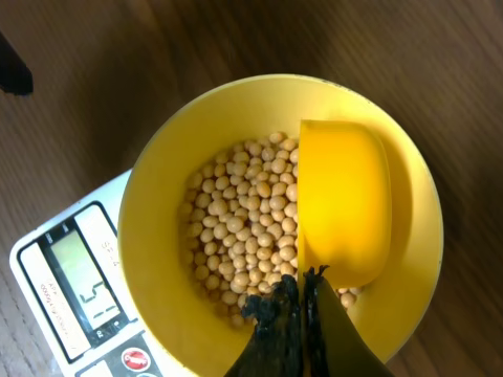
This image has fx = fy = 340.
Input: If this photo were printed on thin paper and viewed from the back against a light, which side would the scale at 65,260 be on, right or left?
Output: Right.
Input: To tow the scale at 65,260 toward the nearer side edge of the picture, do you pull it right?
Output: No.
